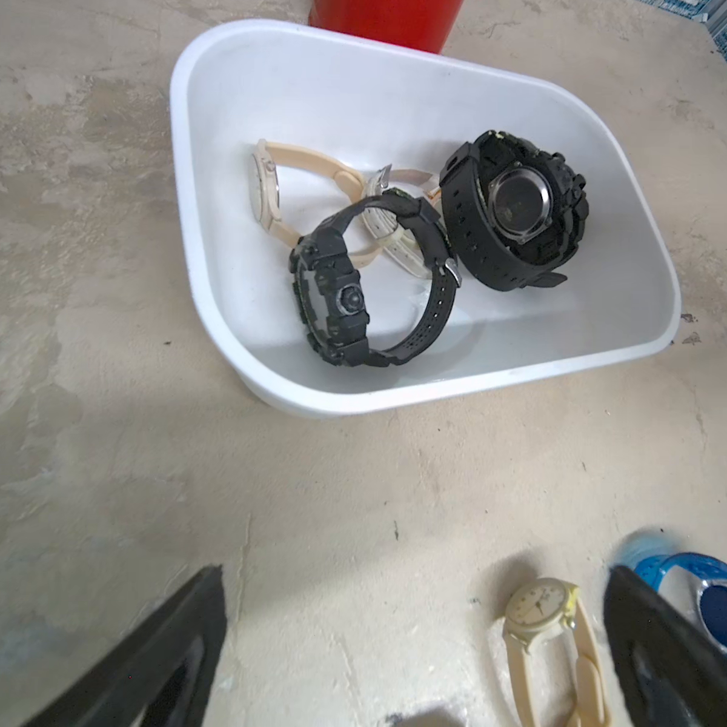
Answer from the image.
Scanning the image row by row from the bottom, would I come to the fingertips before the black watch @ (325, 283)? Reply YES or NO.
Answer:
YES
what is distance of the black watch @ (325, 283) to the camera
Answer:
15.8 centimeters
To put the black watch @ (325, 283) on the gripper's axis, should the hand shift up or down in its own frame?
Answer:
Up
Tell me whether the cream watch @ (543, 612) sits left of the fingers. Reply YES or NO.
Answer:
NO
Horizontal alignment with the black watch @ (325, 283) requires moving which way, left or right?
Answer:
Left
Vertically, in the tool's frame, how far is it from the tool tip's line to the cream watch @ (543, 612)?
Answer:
Down: 8.6 centimeters
